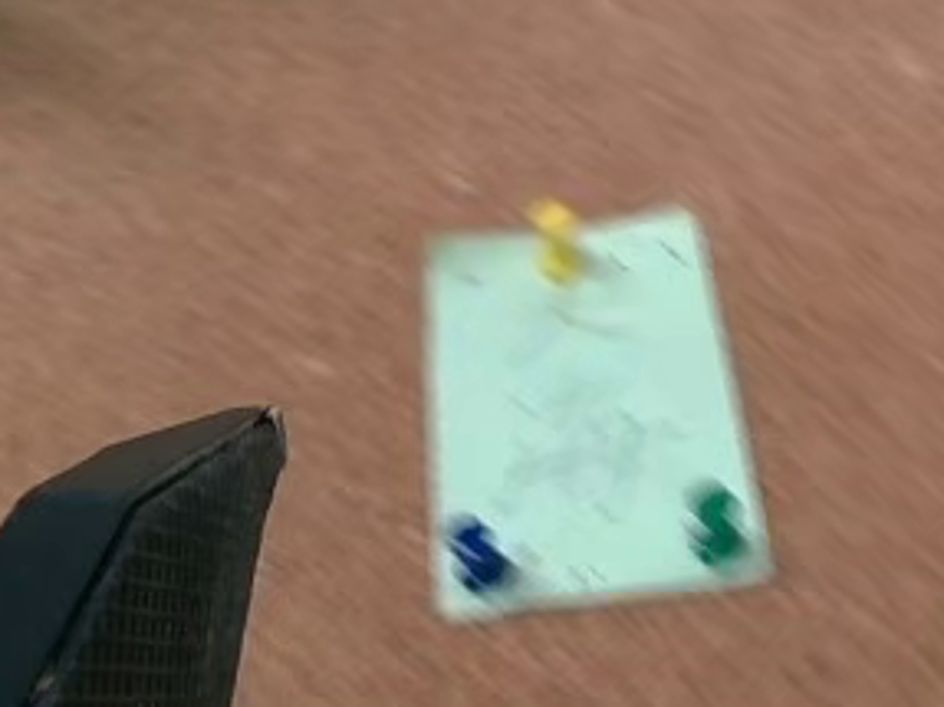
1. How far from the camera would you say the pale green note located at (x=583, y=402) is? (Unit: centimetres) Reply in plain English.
From the lens, the pale green note located at (x=583, y=402) is about 21.7cm away.
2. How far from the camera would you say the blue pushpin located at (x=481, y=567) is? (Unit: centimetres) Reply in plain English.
From the lens, the blue pushpin located at (x=481, y=567) is about 19.6cm away.
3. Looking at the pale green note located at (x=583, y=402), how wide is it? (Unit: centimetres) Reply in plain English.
The breadth of the pale green note located at (x=583, y=402) is about 5.1cm.
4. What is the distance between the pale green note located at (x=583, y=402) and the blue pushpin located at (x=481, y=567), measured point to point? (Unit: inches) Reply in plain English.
The straight-line distance between the pale green note located at (x=583, y=402) and the blue pushpin located at (x=481, y=567) is 1.4in.
